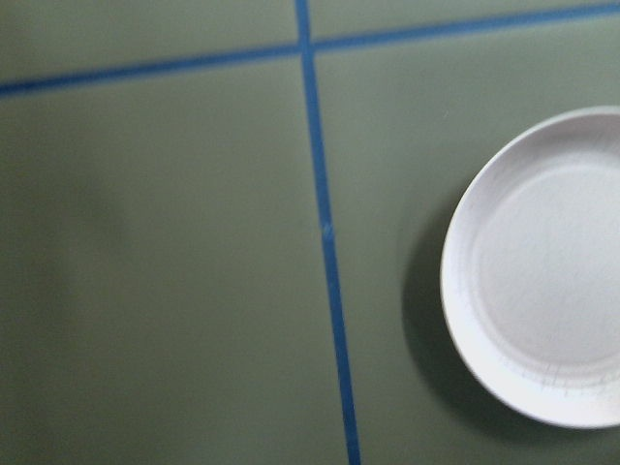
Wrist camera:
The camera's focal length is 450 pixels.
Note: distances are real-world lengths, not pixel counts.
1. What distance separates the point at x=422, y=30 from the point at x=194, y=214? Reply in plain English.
Straight line: 22.1 centimeters.
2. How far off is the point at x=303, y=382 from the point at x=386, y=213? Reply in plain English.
That's roughly 14.8 centimeters.
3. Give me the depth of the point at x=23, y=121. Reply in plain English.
The camera is 34.2 centimeters from the point at x=23, y=121.
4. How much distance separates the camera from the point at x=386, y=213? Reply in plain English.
Close to 34.8 centimeters.
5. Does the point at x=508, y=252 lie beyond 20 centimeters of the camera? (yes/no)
Yes
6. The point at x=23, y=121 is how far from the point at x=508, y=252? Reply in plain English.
It comes to 38.4 centimeters.
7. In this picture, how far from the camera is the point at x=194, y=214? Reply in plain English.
I'd say 34.7 centimeters.
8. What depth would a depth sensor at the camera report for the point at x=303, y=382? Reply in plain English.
35.8 centimeters, roughly.
